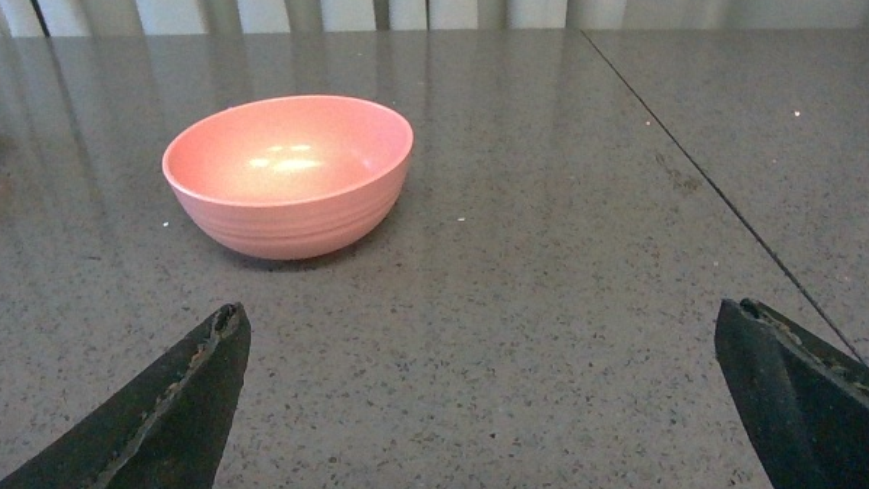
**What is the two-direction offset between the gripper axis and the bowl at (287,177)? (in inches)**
4 inches to the left, then 5 inches down

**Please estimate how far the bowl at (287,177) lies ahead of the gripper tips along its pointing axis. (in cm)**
~27 centimetres

